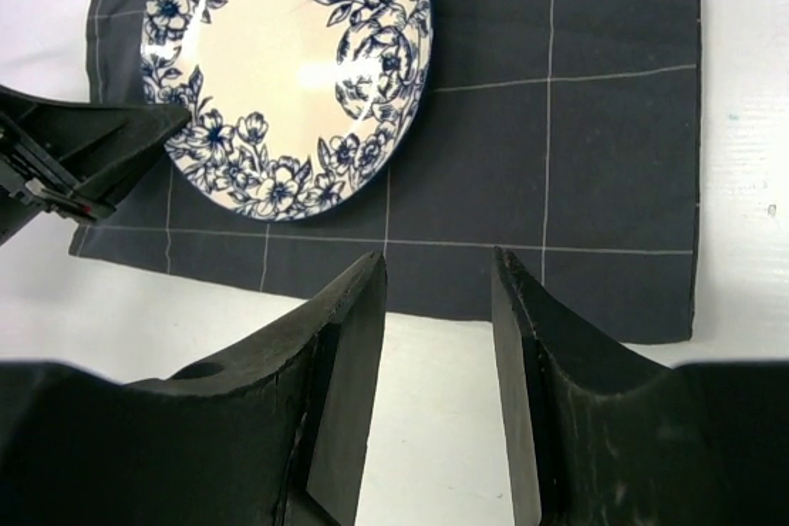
A card covers exactly one half of the image, left or right. Which half must it be if the part of the placemat seen at (597, 14) is hidden?
right
After turning this image 90 degrees to the left, is the placemat seen at (597, 14) in the bottom or top half?
top
